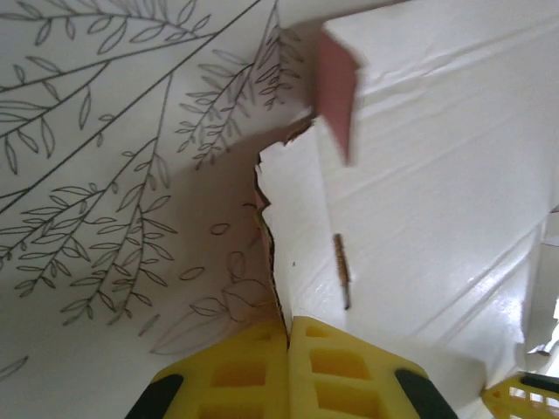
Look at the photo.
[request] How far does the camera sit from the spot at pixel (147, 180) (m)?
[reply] 0.087m
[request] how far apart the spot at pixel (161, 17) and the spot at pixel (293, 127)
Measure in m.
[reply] 0.047m
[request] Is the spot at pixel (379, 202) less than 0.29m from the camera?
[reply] yes
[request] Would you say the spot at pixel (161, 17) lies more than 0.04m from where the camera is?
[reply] yes
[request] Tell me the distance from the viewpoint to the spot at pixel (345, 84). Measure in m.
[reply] 0.091m
